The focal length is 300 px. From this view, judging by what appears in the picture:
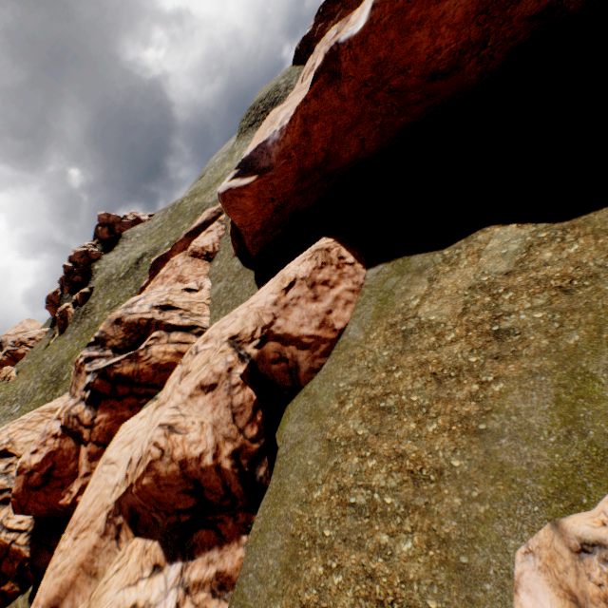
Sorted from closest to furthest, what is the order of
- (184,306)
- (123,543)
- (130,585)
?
(130,585) → (123,543) → (184,306)

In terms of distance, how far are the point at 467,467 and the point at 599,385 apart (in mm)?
3585

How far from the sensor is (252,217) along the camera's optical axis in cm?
2269

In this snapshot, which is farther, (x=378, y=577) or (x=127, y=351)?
(x=127, y=351)

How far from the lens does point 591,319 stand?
779cm

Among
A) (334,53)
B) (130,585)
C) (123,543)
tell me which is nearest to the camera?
(130,585)

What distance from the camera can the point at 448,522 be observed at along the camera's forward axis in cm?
739

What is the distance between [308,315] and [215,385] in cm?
505

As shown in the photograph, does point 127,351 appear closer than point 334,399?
No

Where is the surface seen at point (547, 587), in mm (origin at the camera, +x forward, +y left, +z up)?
(5465, -4380, -5098)

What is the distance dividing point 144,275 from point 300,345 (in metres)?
43.0

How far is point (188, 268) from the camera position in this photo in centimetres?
3209

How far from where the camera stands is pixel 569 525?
5641 millimetres

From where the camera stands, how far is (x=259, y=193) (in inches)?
825

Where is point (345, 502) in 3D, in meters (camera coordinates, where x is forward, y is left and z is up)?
(9.20, -1.25, -5.99)

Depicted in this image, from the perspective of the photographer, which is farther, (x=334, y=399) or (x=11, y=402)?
(x=11, y=402)

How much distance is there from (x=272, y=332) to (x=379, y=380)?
5358 millimetres

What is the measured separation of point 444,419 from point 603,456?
3299 millimetres

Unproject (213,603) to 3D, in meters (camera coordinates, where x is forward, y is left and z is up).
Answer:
(9.41, 2.81, -9.27)

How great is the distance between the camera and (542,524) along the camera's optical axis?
638 cm

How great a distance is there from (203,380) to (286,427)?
3994 millimetres

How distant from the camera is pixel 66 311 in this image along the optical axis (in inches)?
2373

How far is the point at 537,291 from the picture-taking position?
904 centimetres
